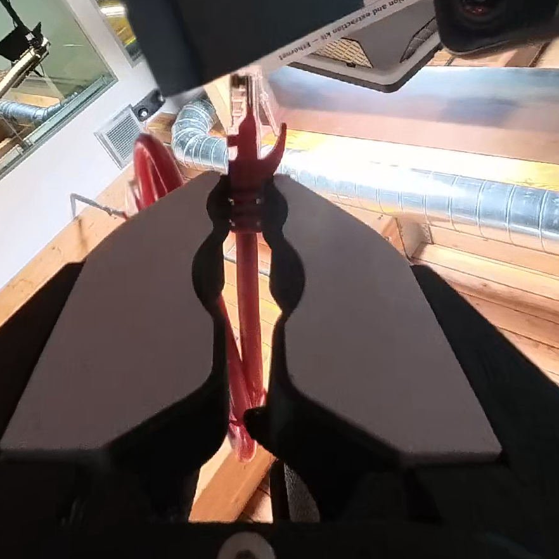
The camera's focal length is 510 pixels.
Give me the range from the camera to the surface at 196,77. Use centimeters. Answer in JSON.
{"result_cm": 8.3}
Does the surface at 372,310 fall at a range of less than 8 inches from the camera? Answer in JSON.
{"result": true}
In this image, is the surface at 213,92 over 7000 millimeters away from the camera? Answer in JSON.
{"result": false}
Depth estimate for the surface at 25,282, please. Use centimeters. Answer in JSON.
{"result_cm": 395.4}
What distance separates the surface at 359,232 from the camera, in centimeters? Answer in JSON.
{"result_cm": 10.5}
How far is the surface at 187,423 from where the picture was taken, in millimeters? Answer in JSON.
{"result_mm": 72}
